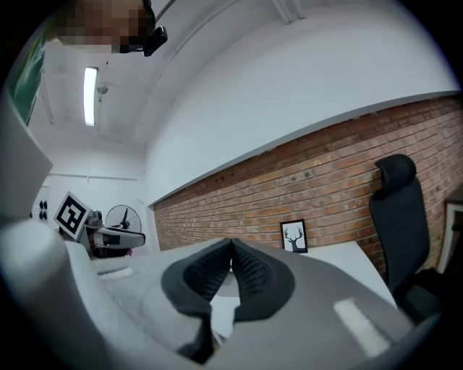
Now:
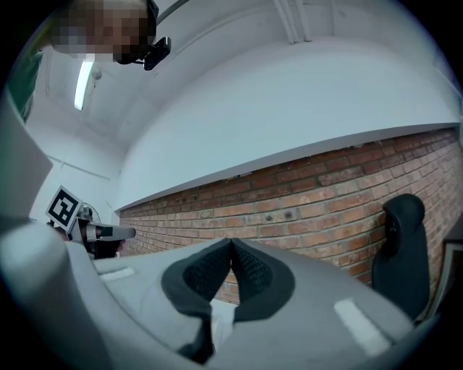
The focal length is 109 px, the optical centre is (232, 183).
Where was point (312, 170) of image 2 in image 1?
[321, 140]
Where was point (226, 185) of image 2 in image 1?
[257, 160]
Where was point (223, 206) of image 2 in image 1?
[257, 176]
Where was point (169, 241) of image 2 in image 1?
[214, 213]
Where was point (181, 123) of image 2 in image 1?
[204, 116]
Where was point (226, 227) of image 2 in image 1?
[262, 191]
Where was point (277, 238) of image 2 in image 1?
[301, 191]
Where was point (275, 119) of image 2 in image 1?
[288, 105]
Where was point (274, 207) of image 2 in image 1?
[296, 170]
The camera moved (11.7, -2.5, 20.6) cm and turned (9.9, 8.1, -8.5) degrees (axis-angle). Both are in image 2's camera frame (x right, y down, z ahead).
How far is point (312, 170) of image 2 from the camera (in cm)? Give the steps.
In image 1: (321, 140)
Lens distortion: too large to triangulate
Depth ≈ 43.5 cm
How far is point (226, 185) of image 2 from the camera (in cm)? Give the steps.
In image 1: (257, 160)
Lens distortion: small
Corrected for the turn = (257, 160) rotated by (-9.9, -8.1, 8.5) degrees = (243, 182)
Shift in x = 243 − 226 = 17 px
Pixels from centre = 243 − 232 = 11 px
Depth = (focal length × move right − pixels from centre × move ahead) / shift = (109 × 11.7 − 11 × 20.6) / 17 = (1275.3 − 226.6) / 17 = 1048.7 / 17 = 61.7 cm
